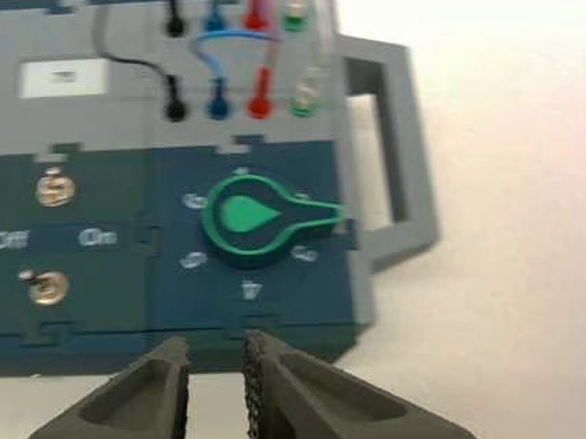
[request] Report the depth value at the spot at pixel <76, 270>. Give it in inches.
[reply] 11.1 inches
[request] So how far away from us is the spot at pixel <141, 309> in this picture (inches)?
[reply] 11.0 inches
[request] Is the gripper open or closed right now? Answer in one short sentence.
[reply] The gripper is slightly open, with a narrow gap between its fingers.
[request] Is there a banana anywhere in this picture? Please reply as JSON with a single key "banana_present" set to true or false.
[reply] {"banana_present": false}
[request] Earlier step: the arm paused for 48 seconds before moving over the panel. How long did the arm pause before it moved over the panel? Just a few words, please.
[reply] 48 seconds
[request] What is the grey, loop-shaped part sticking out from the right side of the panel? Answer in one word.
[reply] Handle
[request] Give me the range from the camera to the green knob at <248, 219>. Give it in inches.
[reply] 11.2 inches
